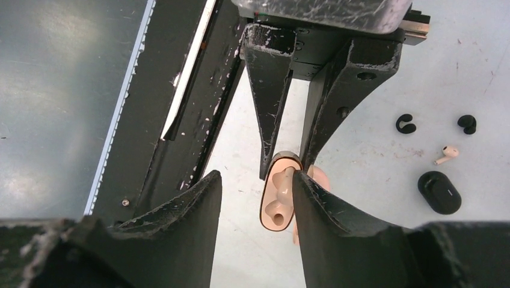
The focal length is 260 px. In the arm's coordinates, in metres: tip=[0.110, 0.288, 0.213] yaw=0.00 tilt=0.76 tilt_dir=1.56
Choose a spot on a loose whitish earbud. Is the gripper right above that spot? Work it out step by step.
Loose whitish earbud: pixel (446, 154)
Where the gripper would land: (257, 138)
Error right in the picture: about 0.259 m
Error up in the picture: about -0.024 m
Picture right, in the arm's axes = (cos(yaw), sin(yaw)) = (cos(0.00), sin(0.00)) = (1.000, 0.000)
Picture up, in the arm's axes = (-sin(yaw), cos(yaw)) = (0.000, 1.000)
Move = error right * picture right + error up * picture up = 0.259 * (1.000, 0.000) + (-0.024) * (0.000, 1.000) = (0.259, -0.024) m
New position = tip + move = (0.110, 0.288) + (0.259, -0.024) = (0.369, 0.264) m
Distance to move = sqrt(0.259^2 + (-0.024)^2) = 0.260 m
Lined up (within 0.02 m)? 0.260 >= 0.02, so no
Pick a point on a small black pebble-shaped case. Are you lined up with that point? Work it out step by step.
Small black pebble-shaped case: pixel (439, 192)
Where the gripper would land: (257, 138)
Error right in the picture: about 0.242 m
Error up in the picture: about -0.072 m
Picture right, in the arm's axes = (cos(yaw), sin(yaw)) = (cos(0.00), sin(0.00)) = (1.000, 0.000)
Picture up, in the arm's axes = (-sin(yaw), cos(yaw)) = (0.000, 1.000)
Move = error right * picture right + error up * picture up = 0.242 * (1.000, 0.000) + (-0.072) * (0.000, 1.000) = (0.242, -0.072) m
New position = tip + move = (0.110, 0.288) + (0.242, -0.072) = (0.352, 0.216) m
Distance to move = sqrt(0.242^2 + (-0.072)^2) = 0.252 m
Lined up (within 0.02 m)? 0.252 >= 0.02, so no
